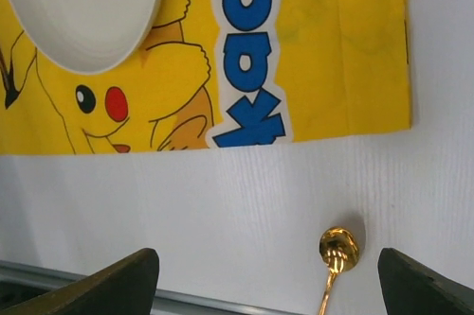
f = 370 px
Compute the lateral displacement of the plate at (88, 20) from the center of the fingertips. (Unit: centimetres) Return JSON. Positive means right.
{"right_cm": -17.7}
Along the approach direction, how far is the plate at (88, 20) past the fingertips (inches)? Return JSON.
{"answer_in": 11.2}
